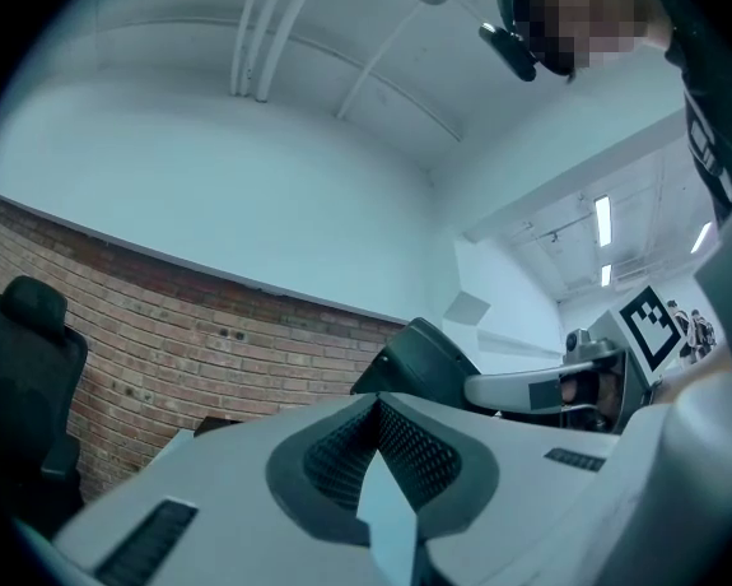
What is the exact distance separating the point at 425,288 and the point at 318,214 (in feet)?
2.616

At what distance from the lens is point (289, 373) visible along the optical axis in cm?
79.7

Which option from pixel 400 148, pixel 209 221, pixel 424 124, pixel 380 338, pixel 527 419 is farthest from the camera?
pixel 400 148

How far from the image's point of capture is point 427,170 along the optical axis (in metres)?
1.797

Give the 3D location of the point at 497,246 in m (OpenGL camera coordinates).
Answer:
(1.782, 0.648, -2.248)

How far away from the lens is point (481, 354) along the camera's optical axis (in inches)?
63.99

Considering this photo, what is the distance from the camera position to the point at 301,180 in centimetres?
96.4

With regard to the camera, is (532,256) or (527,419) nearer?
(527,419)

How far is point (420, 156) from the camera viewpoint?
1666mm

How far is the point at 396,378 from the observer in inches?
7.33

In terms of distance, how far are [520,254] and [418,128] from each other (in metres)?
2.647

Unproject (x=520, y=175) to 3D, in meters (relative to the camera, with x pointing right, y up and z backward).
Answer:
(1.009, 0.795, -0.931)

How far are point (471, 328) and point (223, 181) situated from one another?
5.710 ft

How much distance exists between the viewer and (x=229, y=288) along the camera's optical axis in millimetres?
767

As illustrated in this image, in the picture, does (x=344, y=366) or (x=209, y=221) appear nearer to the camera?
(x=209, y=221)

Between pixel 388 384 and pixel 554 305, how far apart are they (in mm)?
5919

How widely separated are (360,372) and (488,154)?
6.042 feet

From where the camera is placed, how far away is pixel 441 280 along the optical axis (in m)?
1.214

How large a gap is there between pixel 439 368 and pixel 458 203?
1.603m

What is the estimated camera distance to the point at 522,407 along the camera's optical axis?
106 millimetres

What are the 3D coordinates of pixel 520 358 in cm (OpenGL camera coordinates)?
(212.2, -90.8, -210.2)

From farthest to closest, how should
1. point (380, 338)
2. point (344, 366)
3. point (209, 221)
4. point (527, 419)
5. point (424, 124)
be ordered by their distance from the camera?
point (424, 124) > point (380, 338) > point (344, 366) > point (209, 221) > point (527, 419)

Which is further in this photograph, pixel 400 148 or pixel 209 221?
pixel 400 148
